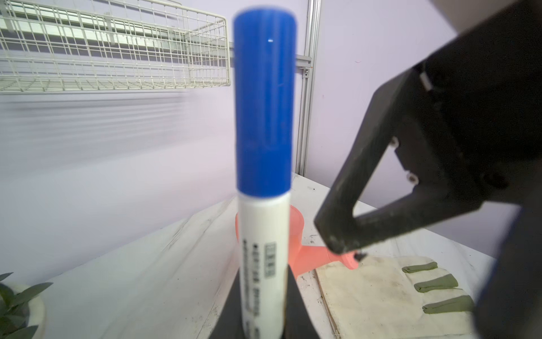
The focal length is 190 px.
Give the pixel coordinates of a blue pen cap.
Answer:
(264, 102)

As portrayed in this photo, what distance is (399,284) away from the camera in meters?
0.33

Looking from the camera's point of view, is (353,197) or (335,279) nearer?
(353,197)

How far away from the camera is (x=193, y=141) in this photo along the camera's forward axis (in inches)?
18.17

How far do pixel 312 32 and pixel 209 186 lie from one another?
559 mm

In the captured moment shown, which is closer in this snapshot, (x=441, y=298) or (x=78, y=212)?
(x=441, y=298)

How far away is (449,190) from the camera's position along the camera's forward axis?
0.274 feet

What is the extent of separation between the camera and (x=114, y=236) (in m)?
0.39

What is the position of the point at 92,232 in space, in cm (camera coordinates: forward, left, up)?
(36.6, 33.4, -11.8)

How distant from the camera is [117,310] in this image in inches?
11.62

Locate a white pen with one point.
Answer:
(262, 234)

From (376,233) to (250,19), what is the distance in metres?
0.08

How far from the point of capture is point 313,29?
614mm

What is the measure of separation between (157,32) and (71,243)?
388mm

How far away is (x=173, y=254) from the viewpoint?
392mm

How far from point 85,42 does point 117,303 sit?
373mm

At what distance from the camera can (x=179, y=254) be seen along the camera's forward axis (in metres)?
0.39

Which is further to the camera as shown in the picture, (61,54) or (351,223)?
(61,54)

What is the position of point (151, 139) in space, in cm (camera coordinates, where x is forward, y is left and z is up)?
(39.7, 23.8, 5.3)
